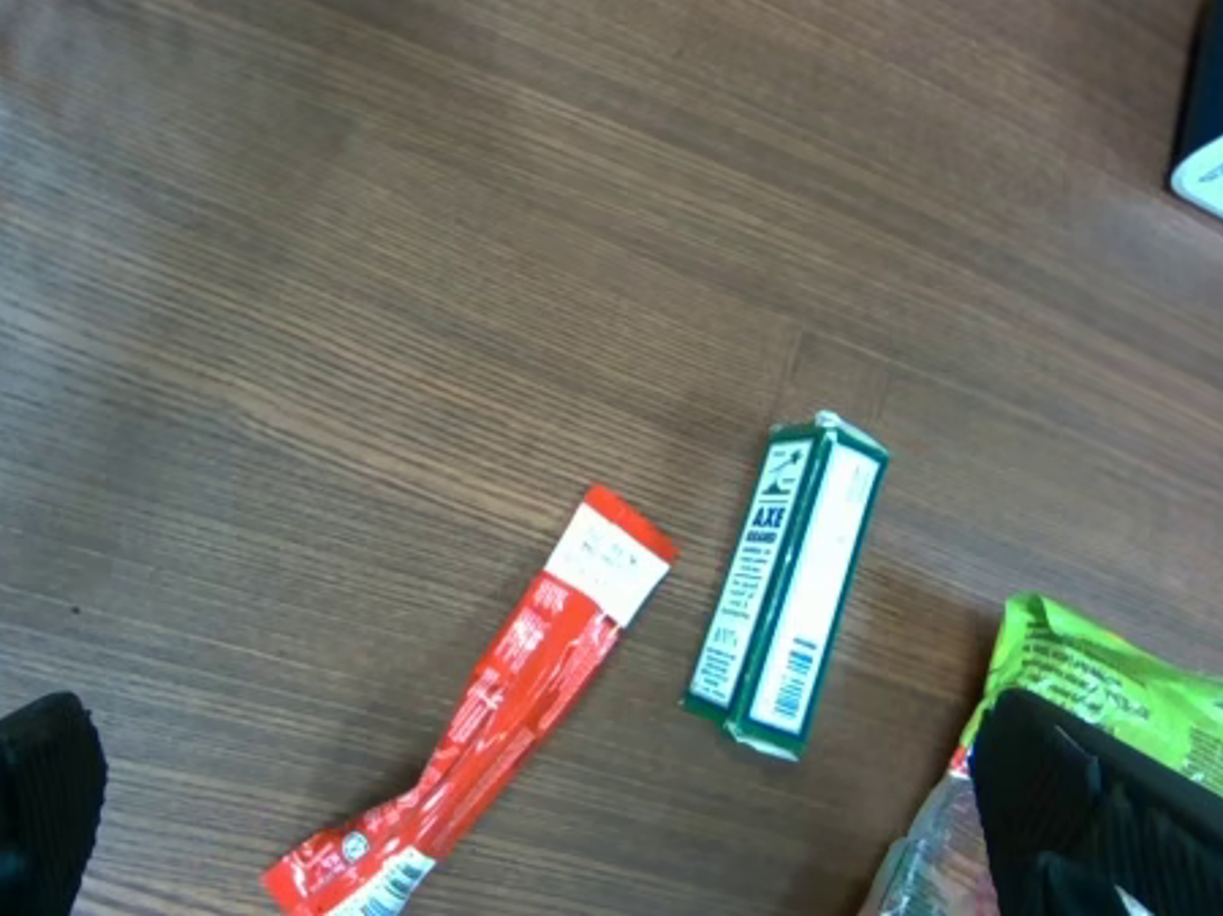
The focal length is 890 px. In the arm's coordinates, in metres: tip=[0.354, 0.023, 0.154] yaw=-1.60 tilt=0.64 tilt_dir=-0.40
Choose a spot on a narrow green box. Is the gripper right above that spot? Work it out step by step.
Narrow green box: pixel (816, 493)
Spot straight below the gripper: (387, 621)
Error right in the image ~ 0.122 m
Error up in the image ~ 0.038 m
Image right, in the arm's axes = (cos(yaw), sin(yaw)) = (cos(-1.60), sin(-1.60)) = (-0.029, -1.000)
Image up, in the arm's axes = (-sin(yaw), cos(yaw)) = (1.000, -0.029)
Move = error right * image right + error up * image up = 0.122 * (-0.029, -1.000) + 0.038 * (1.000, -0.029) = (0.034, -0.123) m
New position = tip + move = (0.354, 0.023) + (0.034, -0.123) = (0.388, -0.100) m
Length of the move = sqrt(0.034**2 + (-0.123)**2) = 0.128 m
Lined up (within 0.02 m)? 0.128 >= 0.02, so no
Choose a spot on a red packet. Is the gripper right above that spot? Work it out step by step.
Red packet: pixel (351, 873)
Spot straight below the gripper: (387, 621)
Error right in the image ~ -0.009 m
Error up in the image ~ -0.067 m
Image right, in the arm's axes = (cos(yaw), sin(yaw)) = (cos(-1.60), sin(-1.60)) = (-0.029, -1.000)
Image up, in the arm's axes = (-sin(yaw), cos(yaw)) = (1.000, -0.029)
Move = error right * image right + error up * image up = -0.009 * (-0.029, -1.000) + (-0.067) * (1.000, -0.029) = (-0.067, 0.011) m
New position = tip + move = (0.354, 0.023) + (-0.067, 0.011) = (0.287, 0.034) m
Length of the move = sqrt((-0.067)**2 + 0.011**2) = 0.068 m
Lined up (within 0.02 m)? 0.068 >= 0.02, so no
